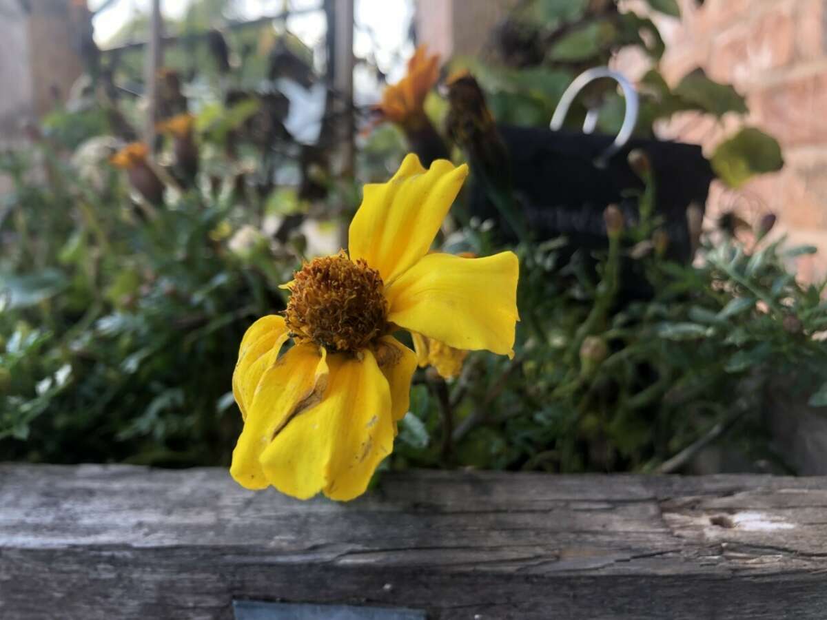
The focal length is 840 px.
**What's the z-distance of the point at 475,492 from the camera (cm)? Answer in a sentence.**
The range from the camera to the point at 475,492 is 16.6 centimeters.

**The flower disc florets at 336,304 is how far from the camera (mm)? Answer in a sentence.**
The flower disc florets at 336,304 sits 135 millimeters from the camera.

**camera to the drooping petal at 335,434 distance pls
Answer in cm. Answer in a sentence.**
Along the camera's viewing axis, the drooping petal at 335,434 is 12.5 centimeters out.

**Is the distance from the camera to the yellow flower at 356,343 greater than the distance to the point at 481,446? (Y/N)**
N

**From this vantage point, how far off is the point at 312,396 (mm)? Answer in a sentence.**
In this image, the depth of the point at 312,396 is roughly 129 millimeters.

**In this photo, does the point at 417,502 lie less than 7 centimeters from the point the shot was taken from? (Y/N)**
N

